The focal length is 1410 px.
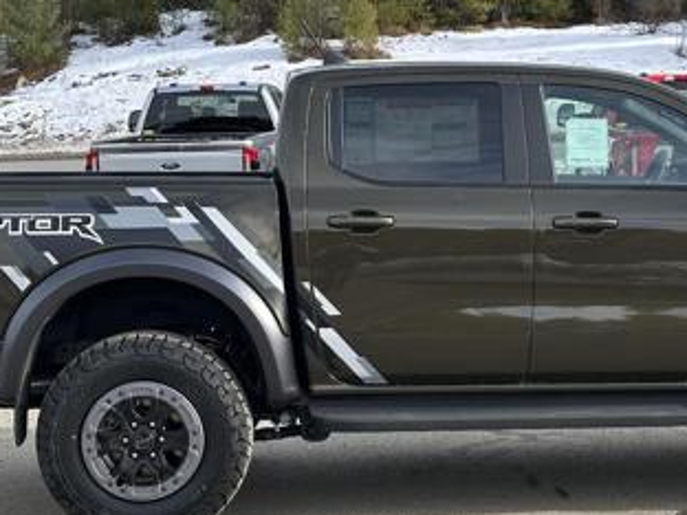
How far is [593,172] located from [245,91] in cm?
1102

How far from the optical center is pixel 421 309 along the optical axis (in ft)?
18.9

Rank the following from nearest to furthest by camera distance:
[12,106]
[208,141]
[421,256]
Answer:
[421,256] < [208,141] < [12,106]

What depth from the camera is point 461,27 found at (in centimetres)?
4896

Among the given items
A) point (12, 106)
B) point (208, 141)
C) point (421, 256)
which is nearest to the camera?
point (421, 256)

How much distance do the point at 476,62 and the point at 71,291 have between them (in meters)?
1.93

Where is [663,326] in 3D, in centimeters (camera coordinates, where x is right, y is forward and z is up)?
(131, 569, -29)

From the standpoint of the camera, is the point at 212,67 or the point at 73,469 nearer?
the point at 73,469

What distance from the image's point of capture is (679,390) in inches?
229

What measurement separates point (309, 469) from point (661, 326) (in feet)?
7.10

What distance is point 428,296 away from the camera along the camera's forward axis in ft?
18.9

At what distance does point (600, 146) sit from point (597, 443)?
2072 mm

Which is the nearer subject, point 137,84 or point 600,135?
point 600,135

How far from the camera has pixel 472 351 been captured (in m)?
5.78

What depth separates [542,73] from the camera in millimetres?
5920

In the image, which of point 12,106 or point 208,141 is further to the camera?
point 12,106

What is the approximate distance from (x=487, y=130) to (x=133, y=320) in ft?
5.72

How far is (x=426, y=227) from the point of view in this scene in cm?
575

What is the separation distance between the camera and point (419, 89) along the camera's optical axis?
598cm

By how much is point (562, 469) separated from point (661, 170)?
1.76m

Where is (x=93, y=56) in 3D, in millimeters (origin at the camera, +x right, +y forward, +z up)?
(-8605, 49856, 6983)

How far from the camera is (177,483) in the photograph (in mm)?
5821

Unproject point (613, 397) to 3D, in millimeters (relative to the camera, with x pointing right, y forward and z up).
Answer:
(1127, 5828, -586)
